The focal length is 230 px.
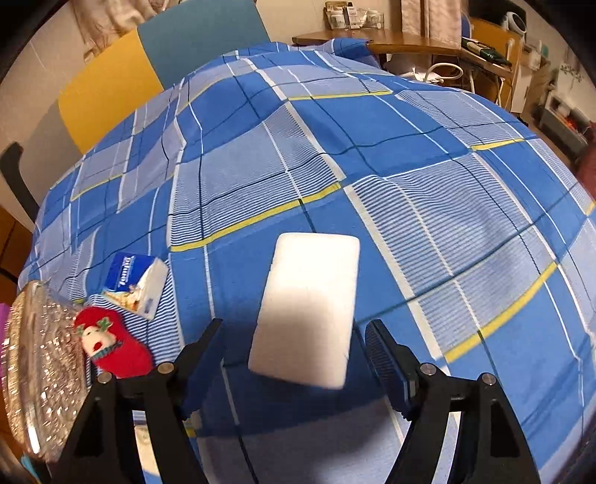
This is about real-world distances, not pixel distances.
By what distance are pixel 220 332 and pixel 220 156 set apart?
0.763 feet

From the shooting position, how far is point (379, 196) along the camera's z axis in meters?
0.176

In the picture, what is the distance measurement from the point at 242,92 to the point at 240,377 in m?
0.355

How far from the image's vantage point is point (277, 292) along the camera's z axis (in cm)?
14.2

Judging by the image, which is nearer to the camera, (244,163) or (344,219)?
(344,219)

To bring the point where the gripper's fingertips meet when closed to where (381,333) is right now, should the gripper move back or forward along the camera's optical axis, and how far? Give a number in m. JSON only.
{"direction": "back", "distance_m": 0.033}

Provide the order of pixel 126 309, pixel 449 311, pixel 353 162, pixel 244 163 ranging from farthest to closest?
pixel 244 163, pixel 353 162, pixel 126 309, pixel 449 311

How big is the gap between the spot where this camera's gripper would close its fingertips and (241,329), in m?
0.046

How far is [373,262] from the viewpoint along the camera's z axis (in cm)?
15.6

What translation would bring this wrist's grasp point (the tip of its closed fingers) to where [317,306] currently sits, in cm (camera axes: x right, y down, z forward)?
(1.2, -0.9, 0.5)

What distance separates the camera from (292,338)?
127 mm

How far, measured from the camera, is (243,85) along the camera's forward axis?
267 mm

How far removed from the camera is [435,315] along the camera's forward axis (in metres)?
0.129

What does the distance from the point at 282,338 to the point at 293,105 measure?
0.856ft

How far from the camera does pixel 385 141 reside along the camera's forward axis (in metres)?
0.208

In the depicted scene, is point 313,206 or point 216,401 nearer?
point 216,401

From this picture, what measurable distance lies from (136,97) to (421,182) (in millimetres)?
803

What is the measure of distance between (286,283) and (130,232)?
224mm

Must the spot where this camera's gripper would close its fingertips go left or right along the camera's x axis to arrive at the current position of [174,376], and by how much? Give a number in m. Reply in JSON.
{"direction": "left", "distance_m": 0.046}

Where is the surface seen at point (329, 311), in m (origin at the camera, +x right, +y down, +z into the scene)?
(0.020, 0.030, 0.131)

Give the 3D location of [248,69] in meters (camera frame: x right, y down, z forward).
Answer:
(-0.085, -0.340, 0.296)

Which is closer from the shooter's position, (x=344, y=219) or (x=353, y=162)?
(x=344, y=219)

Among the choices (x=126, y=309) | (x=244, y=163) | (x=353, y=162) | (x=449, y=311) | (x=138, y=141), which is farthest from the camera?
(x=138, y=141)

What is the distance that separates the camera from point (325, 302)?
0.134 metres

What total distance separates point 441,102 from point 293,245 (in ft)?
1.113

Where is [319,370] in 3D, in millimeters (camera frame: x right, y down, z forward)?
(13, 61, 116)

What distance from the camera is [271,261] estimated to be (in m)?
0.172
